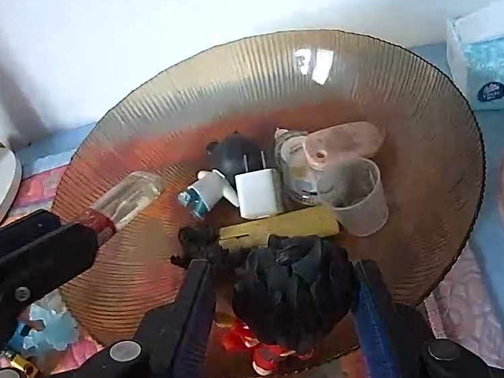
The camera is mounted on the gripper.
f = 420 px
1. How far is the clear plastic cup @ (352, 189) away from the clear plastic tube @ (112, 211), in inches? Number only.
5.9
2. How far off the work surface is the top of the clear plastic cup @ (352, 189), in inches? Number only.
1.8
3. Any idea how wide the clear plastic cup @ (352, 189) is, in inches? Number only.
1.4
